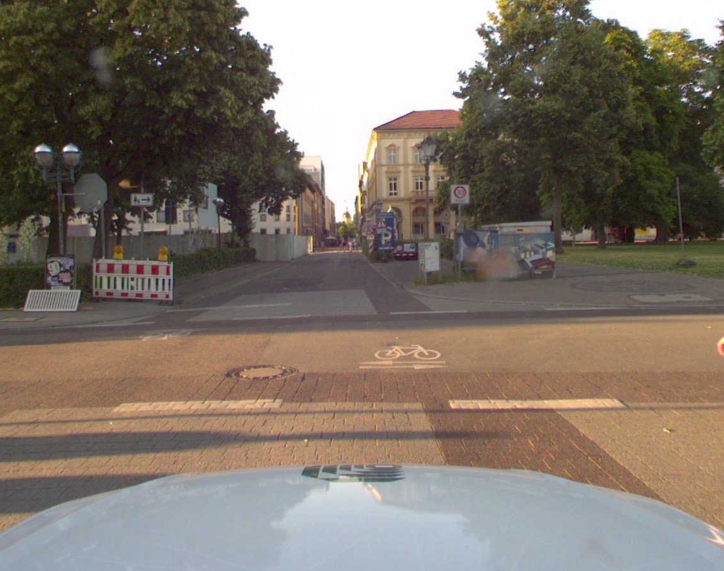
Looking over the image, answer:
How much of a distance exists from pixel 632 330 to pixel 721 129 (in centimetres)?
1377

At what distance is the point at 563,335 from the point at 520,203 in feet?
172

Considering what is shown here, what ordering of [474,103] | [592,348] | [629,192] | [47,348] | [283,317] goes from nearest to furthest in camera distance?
[592,348] < [47,348] < [283,317] < [474,103] < [629,192]

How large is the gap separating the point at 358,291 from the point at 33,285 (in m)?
7.93

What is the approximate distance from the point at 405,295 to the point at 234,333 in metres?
6.61

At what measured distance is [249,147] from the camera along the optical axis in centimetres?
1870

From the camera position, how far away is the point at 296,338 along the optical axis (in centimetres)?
874

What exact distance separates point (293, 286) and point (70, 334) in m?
11.0

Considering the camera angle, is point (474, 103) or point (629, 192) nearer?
point (474, 103)

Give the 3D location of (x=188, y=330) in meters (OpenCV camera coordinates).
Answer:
(-2.75, 0.68, 9.69)

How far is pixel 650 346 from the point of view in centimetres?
766

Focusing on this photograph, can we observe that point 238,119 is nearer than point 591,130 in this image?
Yes

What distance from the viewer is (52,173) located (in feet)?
46.4

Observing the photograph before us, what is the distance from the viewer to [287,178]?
40.0 metres

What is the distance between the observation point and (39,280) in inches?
567

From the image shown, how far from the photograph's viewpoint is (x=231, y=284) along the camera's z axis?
2250cm

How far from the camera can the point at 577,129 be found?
98.6 feet

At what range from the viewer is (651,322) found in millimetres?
9353

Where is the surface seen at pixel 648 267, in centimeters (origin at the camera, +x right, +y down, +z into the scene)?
(933, -61, 2043)

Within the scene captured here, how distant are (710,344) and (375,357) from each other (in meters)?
3.61

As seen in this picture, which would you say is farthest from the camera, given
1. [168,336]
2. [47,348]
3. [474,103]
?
[474,103]

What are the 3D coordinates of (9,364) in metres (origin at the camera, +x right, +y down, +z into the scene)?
(-4.28, 0.94, 7.44)
